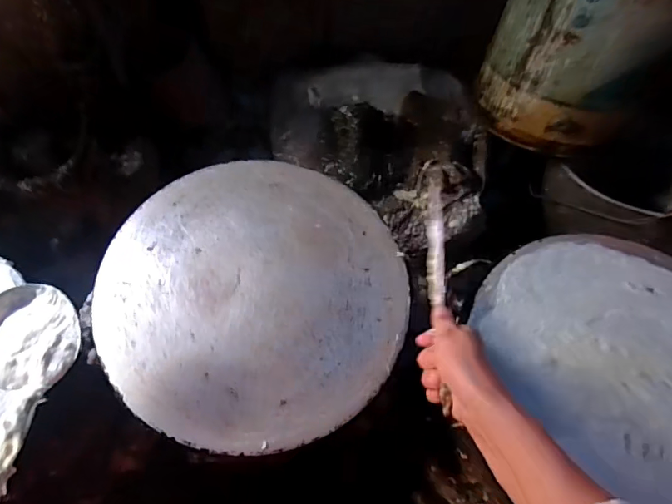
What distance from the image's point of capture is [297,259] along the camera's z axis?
1.915ft

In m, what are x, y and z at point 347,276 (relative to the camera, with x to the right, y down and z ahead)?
(0.013, 0.031, 0.584)

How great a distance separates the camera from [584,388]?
0.528 m

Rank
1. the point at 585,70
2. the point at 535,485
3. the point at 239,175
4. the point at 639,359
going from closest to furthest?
the point at 535,485, the point at 639,359, the point at 239,175, the point at 585,70

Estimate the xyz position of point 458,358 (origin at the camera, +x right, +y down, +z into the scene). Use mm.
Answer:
(111, 96, 432)

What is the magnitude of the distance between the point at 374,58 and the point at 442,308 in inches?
27.06

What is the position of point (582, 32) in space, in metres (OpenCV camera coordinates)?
(0.370, -0.330, 0.726)

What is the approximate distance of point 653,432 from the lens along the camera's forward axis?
51.5 centimetres

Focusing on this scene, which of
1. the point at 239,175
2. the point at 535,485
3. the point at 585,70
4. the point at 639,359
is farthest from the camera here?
the point at 585,70

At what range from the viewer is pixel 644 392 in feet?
1.753

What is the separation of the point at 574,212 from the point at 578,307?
41.2 centimetres

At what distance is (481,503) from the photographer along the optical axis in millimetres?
607

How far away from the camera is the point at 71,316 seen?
426 millimetres

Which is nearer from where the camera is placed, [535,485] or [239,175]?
[535,485]

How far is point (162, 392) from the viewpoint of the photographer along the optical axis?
504mm

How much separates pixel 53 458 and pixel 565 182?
3.101ft

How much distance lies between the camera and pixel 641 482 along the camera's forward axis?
0.494m

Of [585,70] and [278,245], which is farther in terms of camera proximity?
[585,70]

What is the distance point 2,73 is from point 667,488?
1031 mm

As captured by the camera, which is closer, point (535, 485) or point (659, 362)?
point (535, 485)

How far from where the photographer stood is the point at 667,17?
69.2 centimetres

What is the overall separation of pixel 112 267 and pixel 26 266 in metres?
0.590

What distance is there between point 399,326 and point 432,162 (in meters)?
0.435
